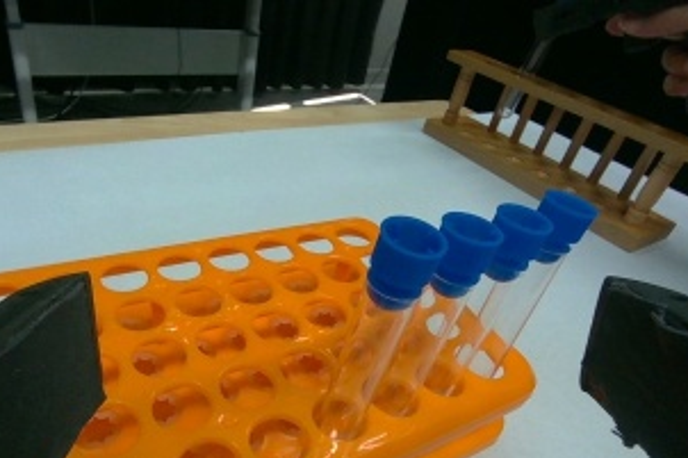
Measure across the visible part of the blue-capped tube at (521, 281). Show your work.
Actual size ≈ 6.8 cm
Edges: (469, 365), (576, 196)
Size in pixels = √((576 − 469)² + (365 − 196)²) = 200 px
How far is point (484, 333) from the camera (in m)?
0.17
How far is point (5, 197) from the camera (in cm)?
31.2
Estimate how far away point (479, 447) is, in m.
0.20
